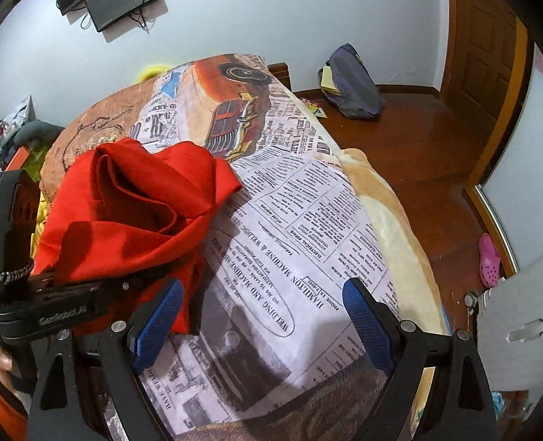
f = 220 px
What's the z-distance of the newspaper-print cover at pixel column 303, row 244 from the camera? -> Approximately 18 cm.
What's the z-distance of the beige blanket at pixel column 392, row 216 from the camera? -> Approximately 22 cm.
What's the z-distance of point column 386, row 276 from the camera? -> Approximately 16 cm.
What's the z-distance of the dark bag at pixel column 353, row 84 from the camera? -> Approximately 103 cm.
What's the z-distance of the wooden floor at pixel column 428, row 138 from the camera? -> Approximately 102 cm.
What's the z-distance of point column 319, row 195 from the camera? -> Approximately 22 cm.
